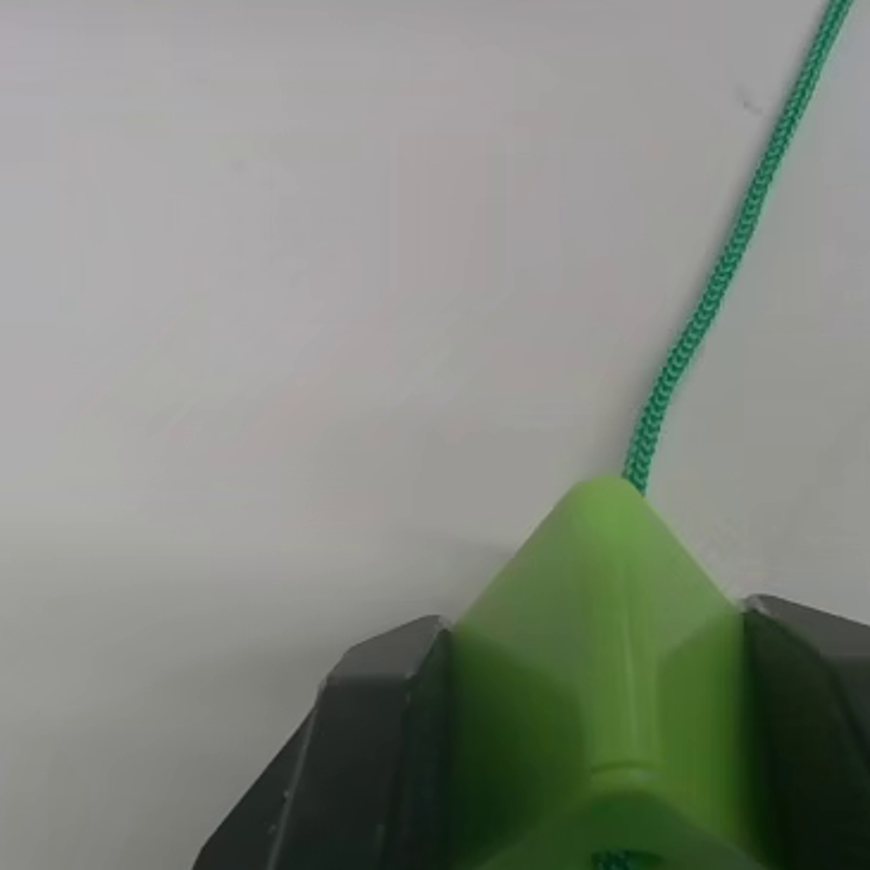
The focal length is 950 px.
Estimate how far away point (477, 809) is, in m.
0.084
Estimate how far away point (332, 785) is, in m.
0.065
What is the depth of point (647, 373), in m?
0.118
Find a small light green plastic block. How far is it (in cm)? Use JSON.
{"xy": [597, 659], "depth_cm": 7.5}
